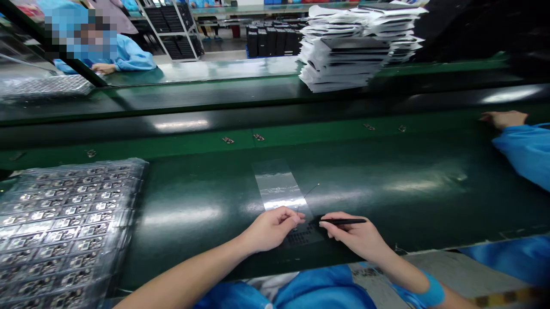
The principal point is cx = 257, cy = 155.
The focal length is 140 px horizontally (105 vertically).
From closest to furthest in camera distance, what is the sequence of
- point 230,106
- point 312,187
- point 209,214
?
point 209,214 → point 312,187 → point 230,106

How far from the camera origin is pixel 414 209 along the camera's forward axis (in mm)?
343

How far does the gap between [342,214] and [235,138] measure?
0.412 m

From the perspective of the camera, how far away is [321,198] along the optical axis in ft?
1.155

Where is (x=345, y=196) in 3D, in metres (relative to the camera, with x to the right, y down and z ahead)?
(0.229, 0.140, 0.355)

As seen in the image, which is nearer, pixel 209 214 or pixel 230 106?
pixel 209 214

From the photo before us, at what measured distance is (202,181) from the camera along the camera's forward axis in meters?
0.390

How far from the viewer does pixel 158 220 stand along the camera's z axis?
32.8 centimetres

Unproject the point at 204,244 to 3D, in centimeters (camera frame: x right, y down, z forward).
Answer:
(-11.5, 25.6, 29.6)

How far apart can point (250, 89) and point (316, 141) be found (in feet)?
1.702

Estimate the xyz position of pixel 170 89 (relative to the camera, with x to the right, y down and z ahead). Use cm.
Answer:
(-47.7, -48.1, 74.6)

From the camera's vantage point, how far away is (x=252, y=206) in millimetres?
340

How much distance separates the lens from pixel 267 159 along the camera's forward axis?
0.430m

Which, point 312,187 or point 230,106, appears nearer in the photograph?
point 312,187

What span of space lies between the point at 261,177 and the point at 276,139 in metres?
0.191

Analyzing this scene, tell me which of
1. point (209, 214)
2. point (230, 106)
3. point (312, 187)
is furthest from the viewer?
point (230, 106)

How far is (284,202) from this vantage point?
345 millimetres

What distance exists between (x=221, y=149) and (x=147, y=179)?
0.787 feet

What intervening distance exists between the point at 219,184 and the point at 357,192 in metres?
0.371

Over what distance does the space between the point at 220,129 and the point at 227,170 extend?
234 mm

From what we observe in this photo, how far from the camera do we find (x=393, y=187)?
1.217 ft

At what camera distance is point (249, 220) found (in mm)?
321
